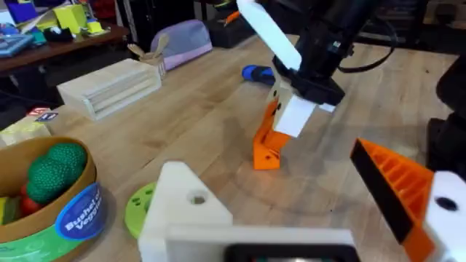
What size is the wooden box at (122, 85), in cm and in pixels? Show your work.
Real size ≈ 20.4 cm
Endpoints: (69, 106), (158, 71)
Size in the image = √((158 − 69)² + (106 − 71)²) = 96 px
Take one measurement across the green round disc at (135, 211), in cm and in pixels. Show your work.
Real size ≈ 6.2 cm
Endpoints: (129, 230), (144, 186)
Size in the image = √((144 − 129)² + (230 − 186)²) = 46 px
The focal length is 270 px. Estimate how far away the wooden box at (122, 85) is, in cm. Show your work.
Distance = focal length × real size / size in the image = 270 × 20.4 / 96 = 57.4 cm
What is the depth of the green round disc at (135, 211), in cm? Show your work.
Distance = focal length × real size / size in the image = 270 × 6.2 / 46 = 36.4 cm
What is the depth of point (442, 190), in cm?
11.3
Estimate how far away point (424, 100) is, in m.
0.55
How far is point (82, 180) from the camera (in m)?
0.27
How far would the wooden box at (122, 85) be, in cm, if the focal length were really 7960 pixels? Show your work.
Distance = focal length × real size / size in the image = 7960 × 20.4 / 96 = 1691.5 cm
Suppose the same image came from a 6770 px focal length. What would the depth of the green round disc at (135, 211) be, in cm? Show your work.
Distance = focal length × real size / size in the image = 6770 × 6.2 / 46 = 912.5 cm
